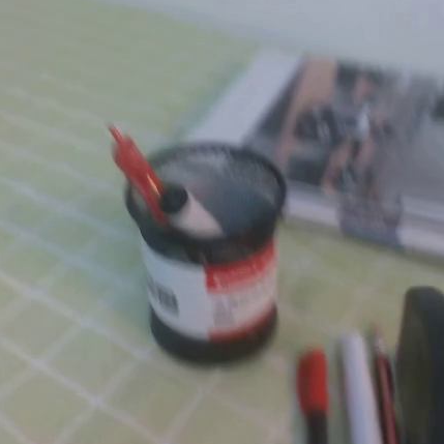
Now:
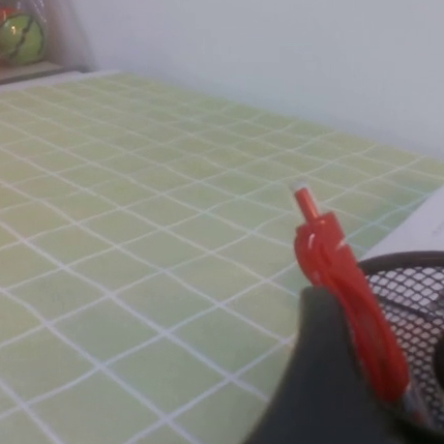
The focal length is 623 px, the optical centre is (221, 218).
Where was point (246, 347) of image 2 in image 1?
[117, 211]
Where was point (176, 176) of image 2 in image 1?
[54, 89]
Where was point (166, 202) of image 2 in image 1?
[49, 113]
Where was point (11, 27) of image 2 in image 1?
out of view
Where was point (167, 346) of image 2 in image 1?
[66, 218]
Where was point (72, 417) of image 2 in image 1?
[14, 267]
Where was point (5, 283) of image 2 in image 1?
out of view
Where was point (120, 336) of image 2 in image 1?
[34, 217]
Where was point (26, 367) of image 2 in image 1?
out of view
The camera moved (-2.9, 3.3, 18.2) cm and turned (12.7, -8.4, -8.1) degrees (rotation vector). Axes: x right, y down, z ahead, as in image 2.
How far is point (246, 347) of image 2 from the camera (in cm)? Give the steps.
Same point in image 1: (117, 211)
Lens distortion: small
Without the rotation = (117, 211) rotated by (-12.7, 8.4, 8.1) degrees = (200, 342)
Disparity in x = 200 - 246 = -46 px
Pixels from centre = 200 - 221 = -21 px
Depth = (focal length * move right - pixels from centre * move ahead) / disparity = (623 * (-2.9) - (-21) * 18.2) / (-46) = (-1806.7 - (-382.2)) / (-46) = -1424.5 / (-46) = 31.0 cm
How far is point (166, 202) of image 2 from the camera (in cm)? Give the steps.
Same point in image 1: (49, 113)
Lens distortion: small
Without the rotation = (49, 113) rotated by (-12.7, 8.4, 8.1) degrees = (152, 237)
Disparity in y = 237 - 202 = 35 px
Pixels from centre = 237 - 218 = 19 px
Depth = (focal length * move down - pixels from centre * move ahead) / disparity = (623 * 3.3 - 19 * 18.2) / 35 = (2055.9 - 345.8) / 35 = 1710.1 / 35 = 48.9 cm
